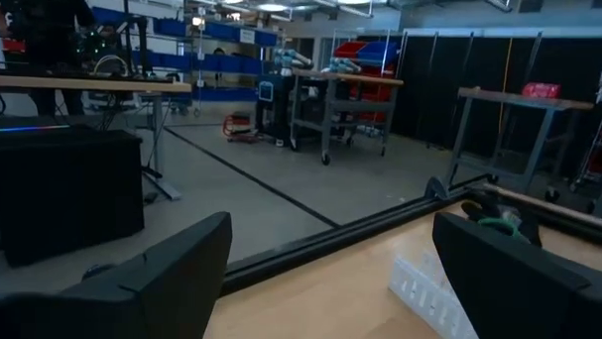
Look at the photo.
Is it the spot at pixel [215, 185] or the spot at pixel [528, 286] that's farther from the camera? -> The spot at pixel [215, 185] is the farther one.
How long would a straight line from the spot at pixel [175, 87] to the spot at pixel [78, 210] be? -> Best guess: 0.92 metres.
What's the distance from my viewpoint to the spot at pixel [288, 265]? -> Close to 0.42 metres.
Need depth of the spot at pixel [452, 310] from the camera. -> 0.32 metres, roughly.
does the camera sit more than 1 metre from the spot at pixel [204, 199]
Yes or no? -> yes
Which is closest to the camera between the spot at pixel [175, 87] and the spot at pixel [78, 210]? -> The closer one is the spot at pixel [78, 210].
